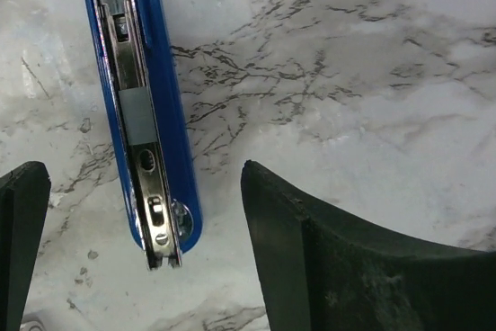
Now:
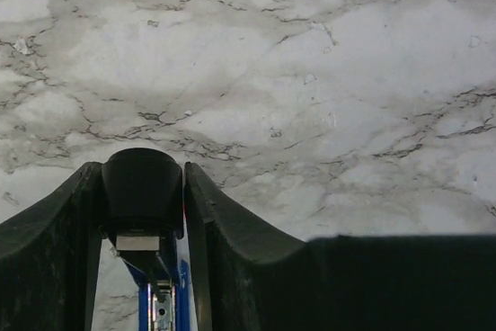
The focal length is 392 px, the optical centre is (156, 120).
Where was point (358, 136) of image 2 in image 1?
out of view
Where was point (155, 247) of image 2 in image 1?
moved
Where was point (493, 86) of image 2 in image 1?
out of view
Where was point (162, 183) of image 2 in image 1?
moved
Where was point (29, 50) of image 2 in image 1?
out of view
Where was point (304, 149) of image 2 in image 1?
out of view
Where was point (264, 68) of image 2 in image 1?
out of view
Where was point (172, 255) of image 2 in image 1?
moved
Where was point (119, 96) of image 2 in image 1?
out of view
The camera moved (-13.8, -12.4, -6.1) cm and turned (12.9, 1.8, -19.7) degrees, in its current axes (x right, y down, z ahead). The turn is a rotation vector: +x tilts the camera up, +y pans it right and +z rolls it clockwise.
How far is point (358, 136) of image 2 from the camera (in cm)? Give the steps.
In image 1: out of view, so can't triangulate
Estimated depth ≈ 24.6 cm
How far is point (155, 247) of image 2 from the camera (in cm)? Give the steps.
In image 1: it moved, so can't triangulate
Estimated depth ≈ 12.4 cm
